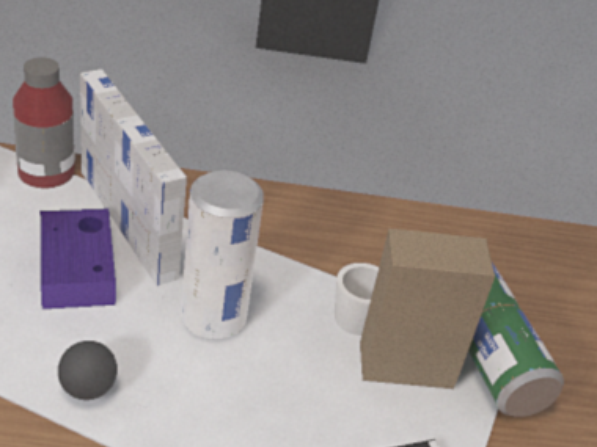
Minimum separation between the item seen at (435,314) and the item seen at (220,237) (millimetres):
93
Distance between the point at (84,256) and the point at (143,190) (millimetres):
73
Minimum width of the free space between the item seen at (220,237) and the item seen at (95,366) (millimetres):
72
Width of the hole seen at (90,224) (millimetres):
21
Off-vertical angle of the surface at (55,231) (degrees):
90
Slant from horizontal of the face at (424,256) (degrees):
0
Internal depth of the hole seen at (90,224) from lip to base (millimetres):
15
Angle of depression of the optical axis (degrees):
40
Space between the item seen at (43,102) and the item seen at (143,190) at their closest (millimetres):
7
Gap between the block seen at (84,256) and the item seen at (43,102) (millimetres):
64
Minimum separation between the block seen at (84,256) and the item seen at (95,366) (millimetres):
62
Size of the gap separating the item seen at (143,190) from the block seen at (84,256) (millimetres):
9
